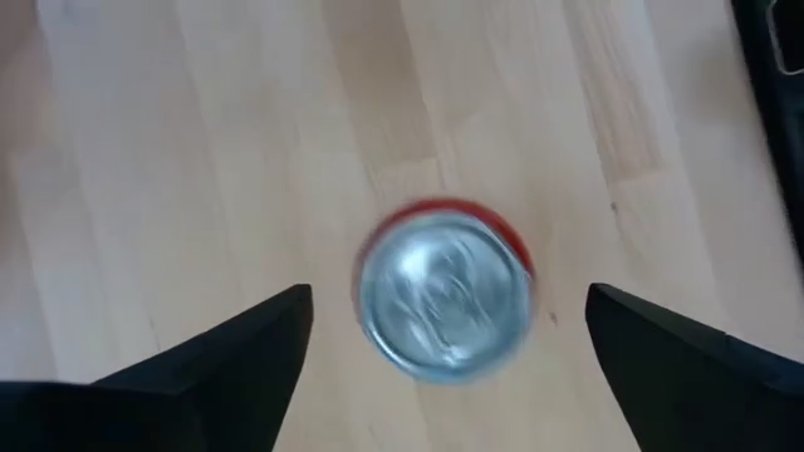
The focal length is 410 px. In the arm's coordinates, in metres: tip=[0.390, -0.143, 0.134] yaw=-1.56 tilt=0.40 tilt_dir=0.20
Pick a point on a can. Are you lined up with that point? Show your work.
Can: pixel (445, 268)
Going straight down, the gripper lands at: (440, 272)
Offset right in the image: about 0.002 m
Offset up in the image: about 0.003 m
Image right, in the arm's axes = (cos(yaw), sin(yaw)) = (cos(-1.56), sin(-1.56)) = (0.011, -1.000)
Image up, in the arm's axes = (-sin(yaw), cos(yaw)) = (1.000, 0.011)
Move = offset right * image right + offset up * image up = 0.002 * (0.011, -1.000) + 0.003 * (1.000, 0.011) = (0.003, -0.002) m
Target = tip + move = (0.390, -0.143) + (0.003, -0.002) = (0.393, -0.145) m
Length of the move = sqrt(0.003^2 + (-0.002)^2) = 0.004 m
Lined up (within 0.02 m)? 0.004 < 0.02, so yes
